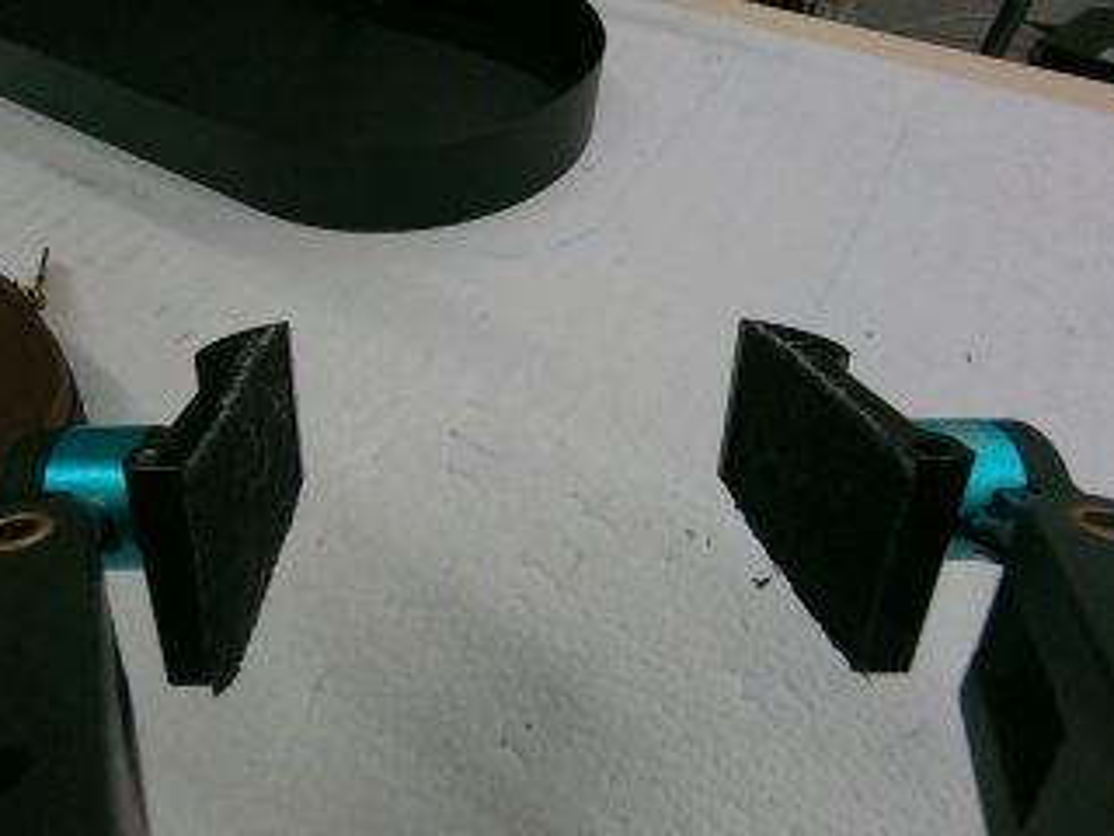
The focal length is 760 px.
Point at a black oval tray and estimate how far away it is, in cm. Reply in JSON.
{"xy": [374, 113], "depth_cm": 29.0}
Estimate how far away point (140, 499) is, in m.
0.073
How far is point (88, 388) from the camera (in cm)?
20.1
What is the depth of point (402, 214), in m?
0.237
